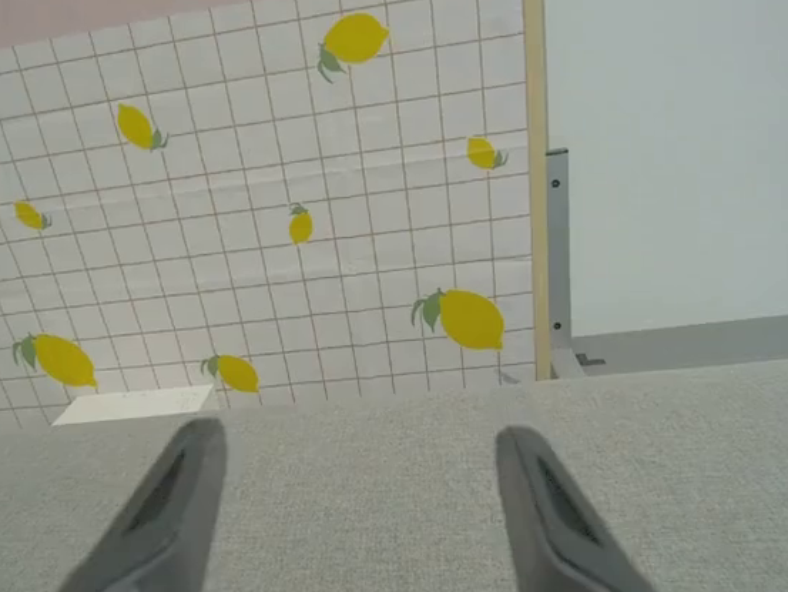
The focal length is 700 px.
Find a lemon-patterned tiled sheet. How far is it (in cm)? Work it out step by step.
Pixel: (198, 197)
Endpoints: (64, 35), (109, 389)
Apparent size = sqrt((109 - 64)**2 + (389 - 35)**2) = 357 px
Physical size ~ 47.2 cm
Distance from the camera = focal length * physical size / apparent size = 700 * 47.2 / 357 = 92.5 cm
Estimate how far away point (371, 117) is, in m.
0.820
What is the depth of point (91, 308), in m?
0.982
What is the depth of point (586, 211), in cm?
101.3
